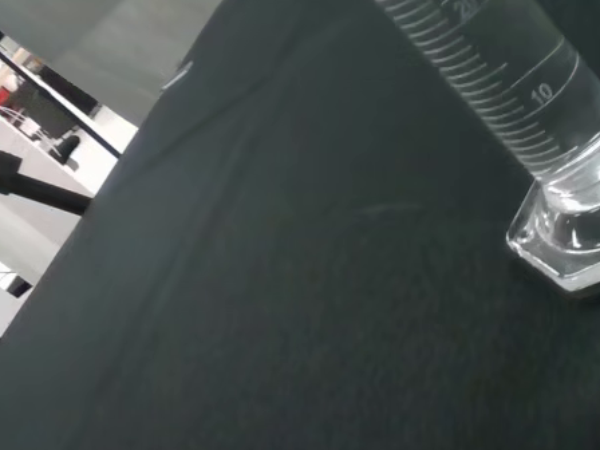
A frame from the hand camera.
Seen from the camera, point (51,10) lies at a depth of 7 feet.
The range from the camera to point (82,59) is 8 feet.
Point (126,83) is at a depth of 8 feet.
